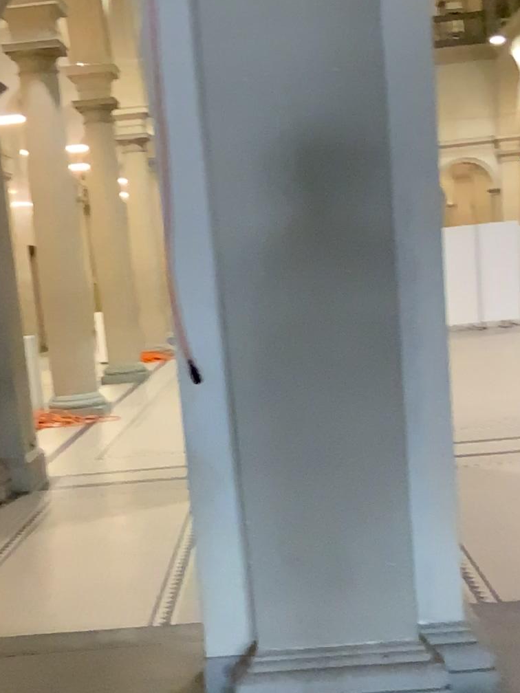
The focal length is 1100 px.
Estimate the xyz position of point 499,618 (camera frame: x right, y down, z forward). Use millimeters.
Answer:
(986, 1116, 4463)

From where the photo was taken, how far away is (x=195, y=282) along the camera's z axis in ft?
11.9

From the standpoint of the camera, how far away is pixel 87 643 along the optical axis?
15.1 feet

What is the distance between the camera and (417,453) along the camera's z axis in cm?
367

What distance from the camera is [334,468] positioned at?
3.56 meters

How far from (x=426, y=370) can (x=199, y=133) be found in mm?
1073

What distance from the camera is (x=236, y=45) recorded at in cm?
348

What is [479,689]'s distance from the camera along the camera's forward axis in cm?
362

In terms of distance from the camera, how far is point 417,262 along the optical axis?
3617 millimetres

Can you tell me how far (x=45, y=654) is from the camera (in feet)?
14.9

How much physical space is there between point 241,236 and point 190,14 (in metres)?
0.71

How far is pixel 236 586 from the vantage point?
3.69 metres

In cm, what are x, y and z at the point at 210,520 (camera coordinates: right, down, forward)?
(-17, 59, 371)

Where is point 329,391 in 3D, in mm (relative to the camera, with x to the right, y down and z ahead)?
(223, 145, 3547)
